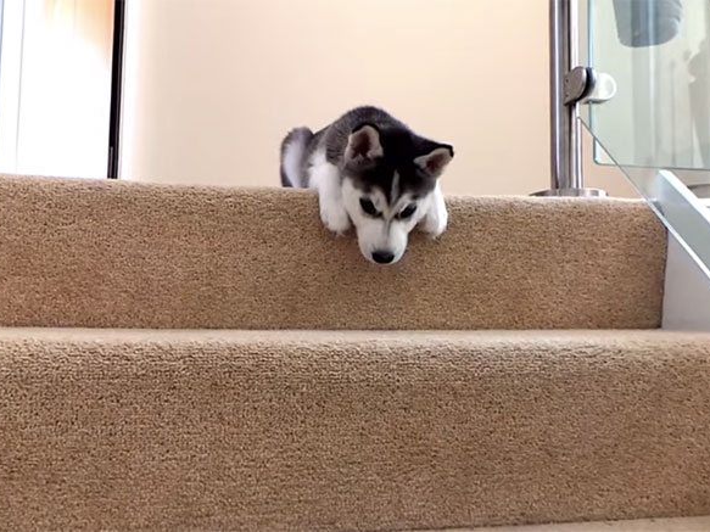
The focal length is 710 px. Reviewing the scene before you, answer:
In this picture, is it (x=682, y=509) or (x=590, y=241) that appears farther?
(x=590, y=241)

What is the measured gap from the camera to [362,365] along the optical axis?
1024 millimetres

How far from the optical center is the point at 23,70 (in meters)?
2.16

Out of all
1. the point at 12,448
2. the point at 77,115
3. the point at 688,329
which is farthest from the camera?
the point at 77,115

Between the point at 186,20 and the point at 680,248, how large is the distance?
8.05 ft

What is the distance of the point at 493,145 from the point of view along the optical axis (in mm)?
3222

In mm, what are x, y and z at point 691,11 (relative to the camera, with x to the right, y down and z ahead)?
(752, -569, 1570)

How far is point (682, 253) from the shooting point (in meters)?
1.40

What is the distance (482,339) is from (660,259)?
1.83ft

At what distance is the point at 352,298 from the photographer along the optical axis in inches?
52.1

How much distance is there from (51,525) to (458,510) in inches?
21.7

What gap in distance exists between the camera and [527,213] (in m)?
1.41

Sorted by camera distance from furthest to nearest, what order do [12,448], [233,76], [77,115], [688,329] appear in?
[233,76] > [77,115] > [688,329] > [12,448]

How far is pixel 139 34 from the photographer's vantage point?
313cm

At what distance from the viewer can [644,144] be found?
59.4 inches

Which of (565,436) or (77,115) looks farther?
(77,115)

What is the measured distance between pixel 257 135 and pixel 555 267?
203 centimetres

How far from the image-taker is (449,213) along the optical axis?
139 centimetres

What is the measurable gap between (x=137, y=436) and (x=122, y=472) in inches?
2.0

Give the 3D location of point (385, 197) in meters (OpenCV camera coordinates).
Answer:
(0.06, -0.13, 1.31)

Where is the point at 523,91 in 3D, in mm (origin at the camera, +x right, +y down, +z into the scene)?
(774, -801, 3242)

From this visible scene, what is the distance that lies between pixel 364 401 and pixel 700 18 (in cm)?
120
